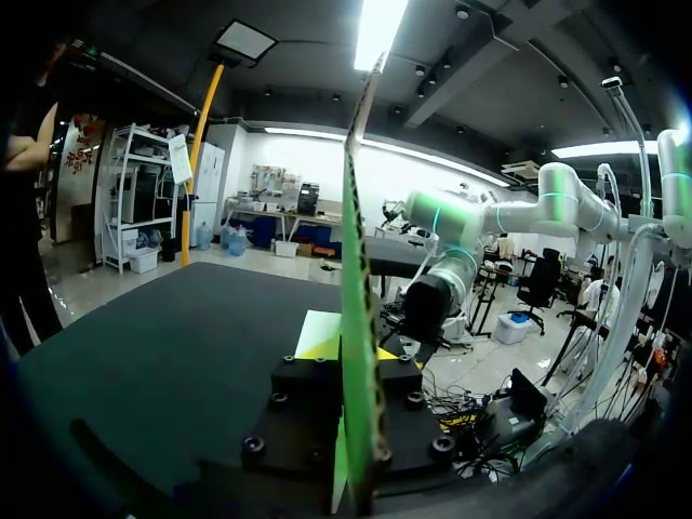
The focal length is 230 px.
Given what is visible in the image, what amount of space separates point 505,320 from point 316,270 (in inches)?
87.02

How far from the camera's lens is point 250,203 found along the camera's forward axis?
14.014 ft

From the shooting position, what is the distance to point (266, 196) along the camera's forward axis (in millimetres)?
4703

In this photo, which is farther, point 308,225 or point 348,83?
point 308,225

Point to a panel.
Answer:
(361, 325)

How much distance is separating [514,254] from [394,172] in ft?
12.325

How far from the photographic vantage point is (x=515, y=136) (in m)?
3.415

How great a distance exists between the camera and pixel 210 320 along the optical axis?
1.306 feet

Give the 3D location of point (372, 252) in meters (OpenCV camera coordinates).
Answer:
(0.165, -0.009, 1.524)

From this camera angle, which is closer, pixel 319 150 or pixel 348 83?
pixel 348 83

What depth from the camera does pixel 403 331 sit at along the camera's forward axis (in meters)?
0.344

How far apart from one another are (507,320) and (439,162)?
13.413ft

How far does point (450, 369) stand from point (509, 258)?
4.321 metres

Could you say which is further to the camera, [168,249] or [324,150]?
[324,150]

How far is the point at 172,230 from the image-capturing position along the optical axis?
2.832 m

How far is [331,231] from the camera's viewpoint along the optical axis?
4628 mm

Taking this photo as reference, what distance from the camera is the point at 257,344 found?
1.210 ft

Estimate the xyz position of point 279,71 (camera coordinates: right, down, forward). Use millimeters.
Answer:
(-1231, -3282, 3012)
